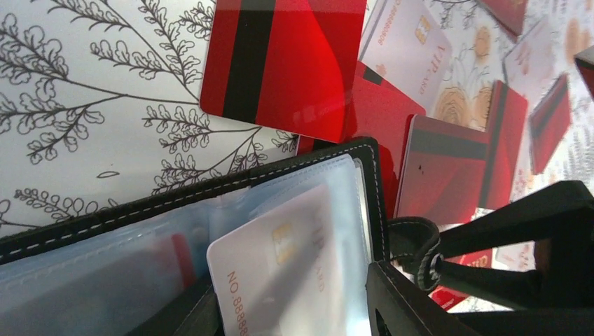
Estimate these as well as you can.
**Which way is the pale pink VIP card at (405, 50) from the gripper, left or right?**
right

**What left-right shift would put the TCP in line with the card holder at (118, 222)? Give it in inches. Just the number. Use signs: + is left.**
+2.0

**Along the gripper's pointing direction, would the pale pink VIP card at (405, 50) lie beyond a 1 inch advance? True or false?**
True

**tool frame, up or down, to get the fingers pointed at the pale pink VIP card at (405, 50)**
up

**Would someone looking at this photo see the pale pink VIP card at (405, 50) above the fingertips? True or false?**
True

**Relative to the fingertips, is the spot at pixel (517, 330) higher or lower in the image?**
Lower

